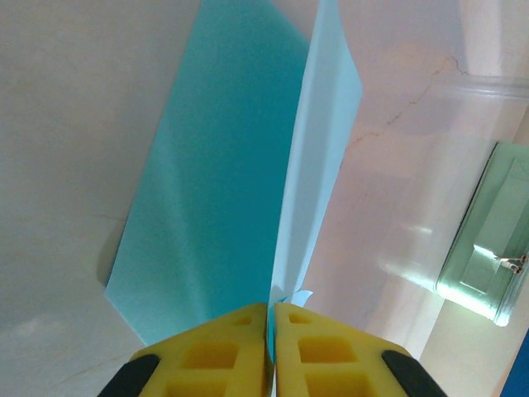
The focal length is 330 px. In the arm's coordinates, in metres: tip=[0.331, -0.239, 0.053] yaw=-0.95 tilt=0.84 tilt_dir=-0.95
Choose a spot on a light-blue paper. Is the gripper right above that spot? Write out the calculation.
Light-blue paper: pixel (208, 235)
Spot straight below the gripper: (196, 269)
Error right in the image: about 0.008 m
Error up in the image: about 0.011 m
Image right, in the arm's axes = (cos(yaw), sin(yaw)) = (cos(-0.95), sin(-0.95)) = (0.582, -0.813)
Image up, in the arm's axes = (-sin(yaw), cos(yaw)) = (0.813, 0.582)
Move = error right * image right + error up * image up = 0.008 * (0.582, -0.813) + 0.011 * (0.813, 0.582) = (0.014, 0.000) m
Target = tip + move = (0.331, -0.239) + (0.014, 0.000) = (0.345, -0.239) m
Length of the move = sqrt(0.014^2 + 0.000^2) = 0.014 m
Lined up (within 0.02 m)? 0.014 < 0.02, so yes
